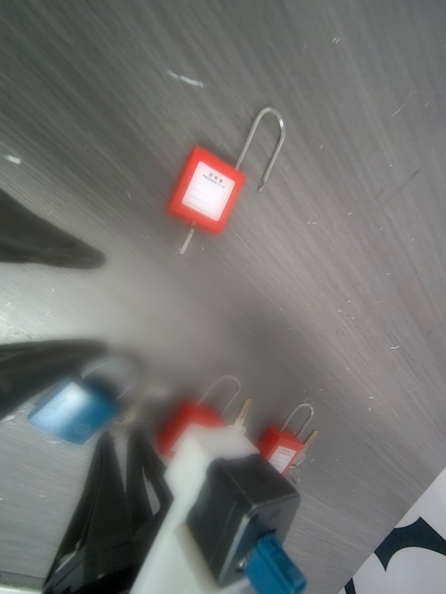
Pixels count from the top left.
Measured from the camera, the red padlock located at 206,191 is 18 cm away.
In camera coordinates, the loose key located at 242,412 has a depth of 25 cm.
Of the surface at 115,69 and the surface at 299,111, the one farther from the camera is the surface at 299,111.
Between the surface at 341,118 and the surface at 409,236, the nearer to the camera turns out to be the surface at 341,118.
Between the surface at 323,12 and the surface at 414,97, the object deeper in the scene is the surface at 414,97.
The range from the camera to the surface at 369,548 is 42 cm.
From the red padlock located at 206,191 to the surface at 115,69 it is 9 cm.
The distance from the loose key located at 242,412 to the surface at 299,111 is 28 cm.
